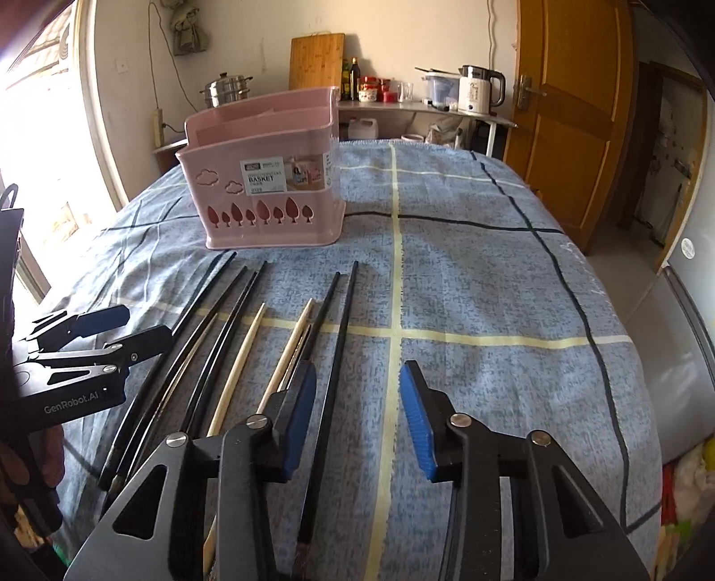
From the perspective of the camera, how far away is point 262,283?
215mm

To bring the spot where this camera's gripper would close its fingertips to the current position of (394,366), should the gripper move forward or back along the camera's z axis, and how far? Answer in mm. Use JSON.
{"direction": "forward", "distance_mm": 29}

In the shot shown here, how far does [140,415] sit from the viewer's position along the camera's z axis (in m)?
0.132

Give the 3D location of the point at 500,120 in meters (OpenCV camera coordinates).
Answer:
(0.622, -0.771, 0.875)

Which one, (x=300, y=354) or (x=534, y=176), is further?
(x=534, y=176)

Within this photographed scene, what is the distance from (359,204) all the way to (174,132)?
5.375ft

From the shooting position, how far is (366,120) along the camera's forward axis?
4.075 feet

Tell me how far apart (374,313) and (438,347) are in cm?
5.0

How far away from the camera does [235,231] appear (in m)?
0.249

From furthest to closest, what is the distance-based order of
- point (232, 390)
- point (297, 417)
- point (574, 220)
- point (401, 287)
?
1. point (574, 220)
2. point (401, 287)
3. point (232, 390)
4. point (297, 417)

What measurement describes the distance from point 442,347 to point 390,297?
5.3 cm

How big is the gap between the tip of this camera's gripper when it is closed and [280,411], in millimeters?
54

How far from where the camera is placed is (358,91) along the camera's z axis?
3.862 feet

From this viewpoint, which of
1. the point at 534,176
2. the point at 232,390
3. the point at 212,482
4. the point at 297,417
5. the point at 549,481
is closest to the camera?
the point at 549,481

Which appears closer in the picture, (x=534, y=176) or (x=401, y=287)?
(x=401, y=287)

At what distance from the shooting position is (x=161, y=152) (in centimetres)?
108.8

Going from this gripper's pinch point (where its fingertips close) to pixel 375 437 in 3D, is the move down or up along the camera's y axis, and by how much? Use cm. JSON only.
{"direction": "down", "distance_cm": 3.5}

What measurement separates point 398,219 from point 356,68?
142.3 cm

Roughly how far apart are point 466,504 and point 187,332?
0.206 metres

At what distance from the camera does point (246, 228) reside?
0.808 feet

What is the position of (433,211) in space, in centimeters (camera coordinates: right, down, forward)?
(8.7, -9.8, 28.6)

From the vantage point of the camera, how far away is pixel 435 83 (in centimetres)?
98.4

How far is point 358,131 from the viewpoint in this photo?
1292mm

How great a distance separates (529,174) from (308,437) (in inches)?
60.12

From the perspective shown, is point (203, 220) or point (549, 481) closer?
point (549, 481)

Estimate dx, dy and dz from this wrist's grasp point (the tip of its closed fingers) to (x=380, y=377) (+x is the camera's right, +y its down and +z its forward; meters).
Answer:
(0.013, 0.008, 0.025)

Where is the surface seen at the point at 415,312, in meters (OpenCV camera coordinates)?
(0.041, 0.008, 0.186)
